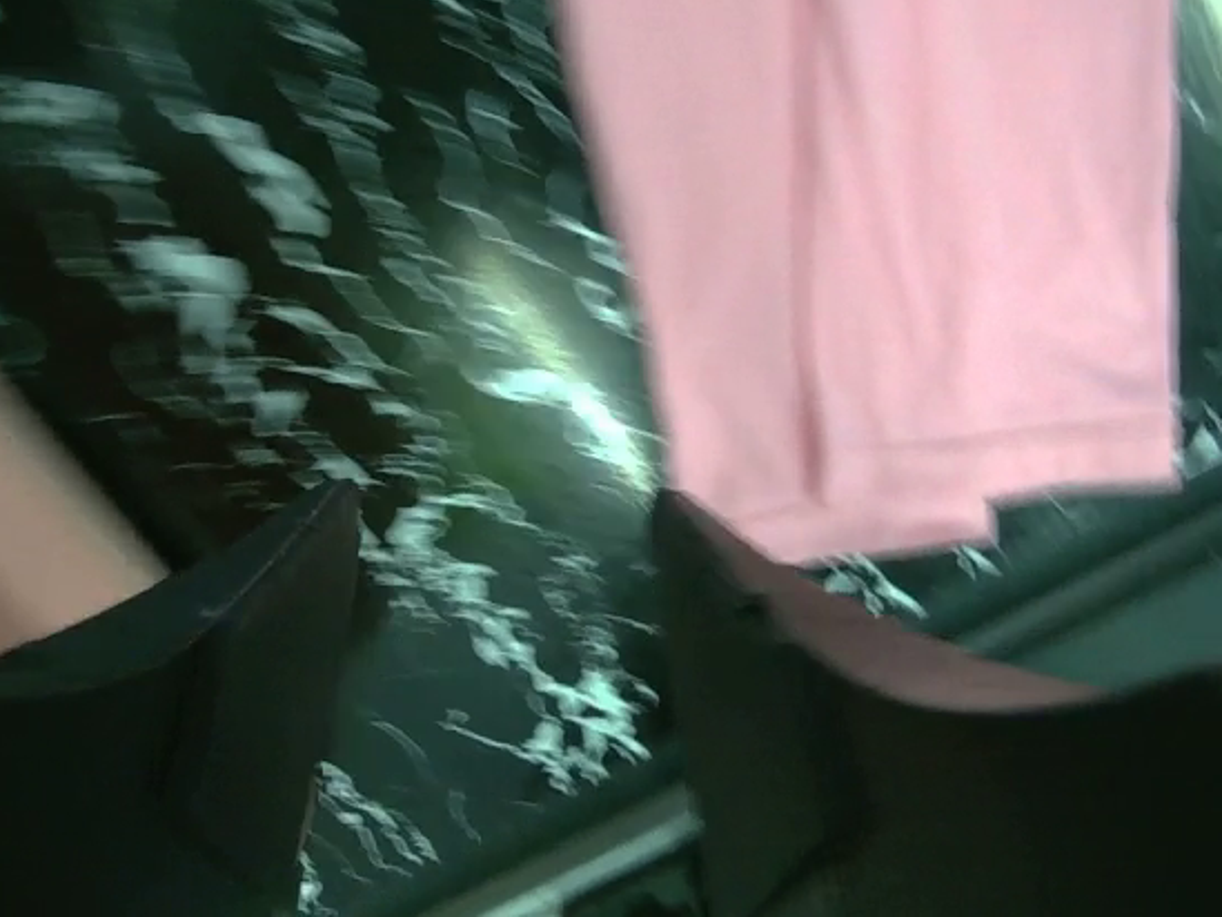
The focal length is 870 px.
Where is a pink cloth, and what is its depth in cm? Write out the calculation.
Location: (873, 72)
Edge pixels: (606, 205), (1169, 205)
Size in the image = 1169 - 606 = 563 px
True size ~ 19.7 cm
Distance = focal length * true size / size in the image = 870 * 19.7 / 563 = 30.4 cm
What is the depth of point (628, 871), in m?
0.423
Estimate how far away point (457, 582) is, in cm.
37.9
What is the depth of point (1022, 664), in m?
0.366
